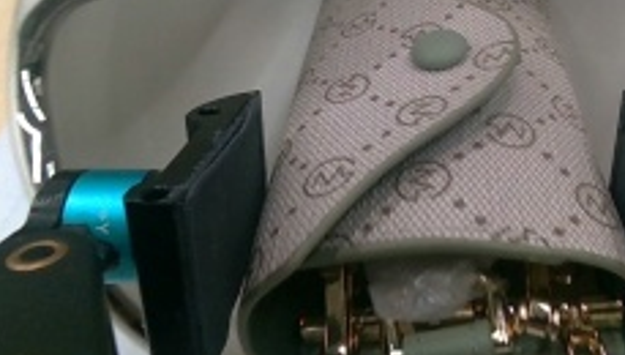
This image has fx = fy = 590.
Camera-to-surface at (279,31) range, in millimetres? around 164 mm
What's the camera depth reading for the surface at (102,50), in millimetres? around 112 mm
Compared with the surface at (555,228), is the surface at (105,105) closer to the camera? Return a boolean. false
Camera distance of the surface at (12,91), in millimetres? around 101 mm
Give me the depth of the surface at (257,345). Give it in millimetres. around 84 mm
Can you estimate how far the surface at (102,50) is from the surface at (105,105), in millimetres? around 11 mm
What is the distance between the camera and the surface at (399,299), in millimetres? around 88 mm
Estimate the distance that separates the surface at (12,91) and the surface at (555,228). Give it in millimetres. around 87 mm
